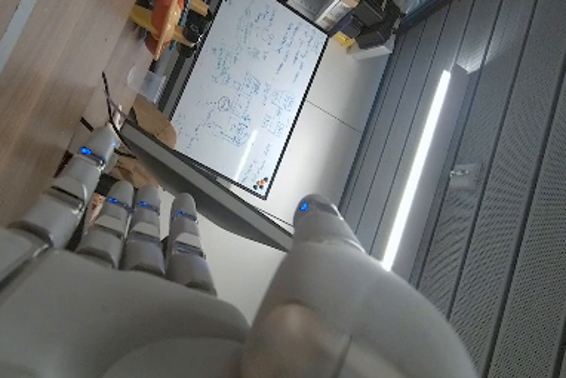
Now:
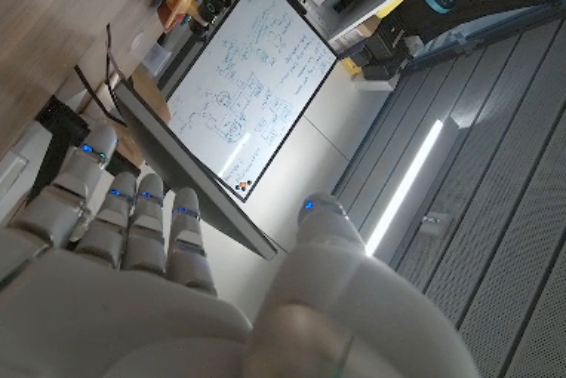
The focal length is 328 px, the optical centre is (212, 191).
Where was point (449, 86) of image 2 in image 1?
[449, 33]
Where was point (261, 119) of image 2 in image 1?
[265, 114]
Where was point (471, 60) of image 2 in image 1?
[466, 1]
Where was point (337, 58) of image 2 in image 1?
[328, 36]
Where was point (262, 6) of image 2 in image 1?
[243, 5]
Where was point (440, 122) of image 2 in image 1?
[447, 71]
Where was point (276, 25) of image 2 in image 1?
[260, 20]
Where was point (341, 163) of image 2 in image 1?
[354, 138]
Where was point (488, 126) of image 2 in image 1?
[498, 63]
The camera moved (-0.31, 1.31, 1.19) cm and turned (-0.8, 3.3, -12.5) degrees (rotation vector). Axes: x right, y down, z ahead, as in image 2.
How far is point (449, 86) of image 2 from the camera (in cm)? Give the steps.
Match in image 1: (449, 33)
Lens distortion: small, but non-square pixels can throw off triangulation
Depth ≈ 211.6 cm
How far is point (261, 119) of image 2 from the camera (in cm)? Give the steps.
Match in image 1: (265, 114)
Lens distortion: small, but non-square pixels can throw off triangulation
Depth ≈ 213.7 cm
